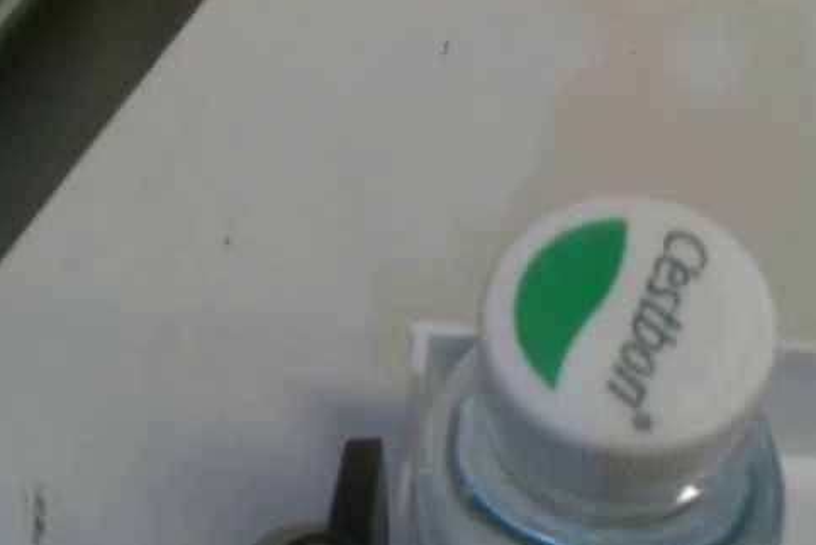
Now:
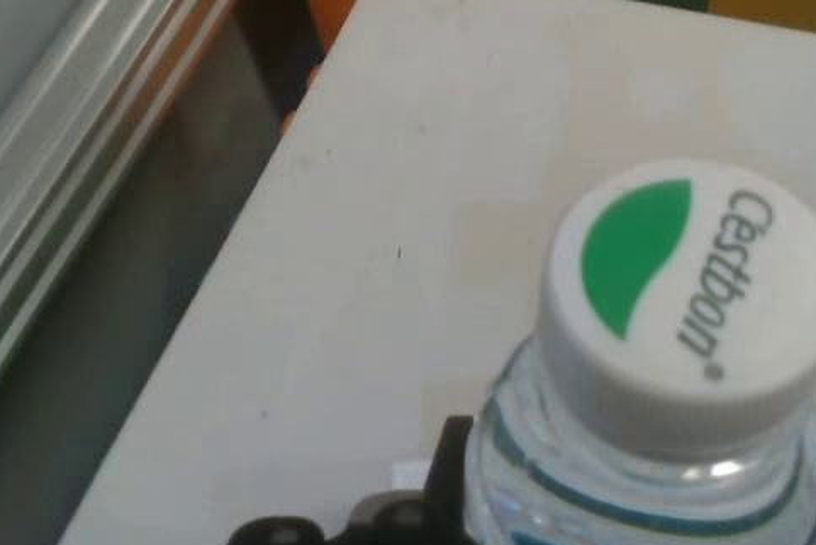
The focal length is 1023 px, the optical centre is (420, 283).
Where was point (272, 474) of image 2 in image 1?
[236, 328]
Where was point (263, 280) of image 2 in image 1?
[258, 62]
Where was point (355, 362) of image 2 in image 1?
[374, 190]
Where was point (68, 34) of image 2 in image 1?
out of view
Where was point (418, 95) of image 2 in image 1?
out of view
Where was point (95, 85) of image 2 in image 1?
out of view
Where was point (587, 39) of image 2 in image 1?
out of view
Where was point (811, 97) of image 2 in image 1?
out of view
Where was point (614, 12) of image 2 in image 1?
out of view
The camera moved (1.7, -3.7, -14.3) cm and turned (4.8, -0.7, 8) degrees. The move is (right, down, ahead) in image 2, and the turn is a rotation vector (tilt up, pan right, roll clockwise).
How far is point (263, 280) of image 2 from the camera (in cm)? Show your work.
Match in image 1: (258, 62)
Lens distortion: small
Without the rotation = (258, 62) rotated by (-4.8, 0.7, -8) degrees = (250, 174)
Shift in y = 174 - 280 = -106 px
Pixels from centre = 174 - 283 = -109 px
Depth = (focal length * move down - pixels from centre * move ahead) / shift = (1023 * (-3.7) - (-109) * (-14.3)) / (-106) = (-3785.1 - 1558.7) / (-106) = -5343.8 / (-106) = 50.4 cm
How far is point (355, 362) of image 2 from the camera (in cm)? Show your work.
Match in image 1: (374, 190)
Lens distortion: small
Without the rotation = (374, 190) rotated by (-4.8, 0.7, -8) degrees = (380, 282)
Shift in y = 282 - 362 = -80 px
Pixels from centre = 282 - 283 = -1 px
Depth = (focal length * move down - pixels from centre * move ahead) / shift = (1023 * (-3.7) - (-1) * (-14.3)) / (-80) = (-3785.1 - 14.3) / (-80) = -3799.4 / (-80) = 47.5 cm
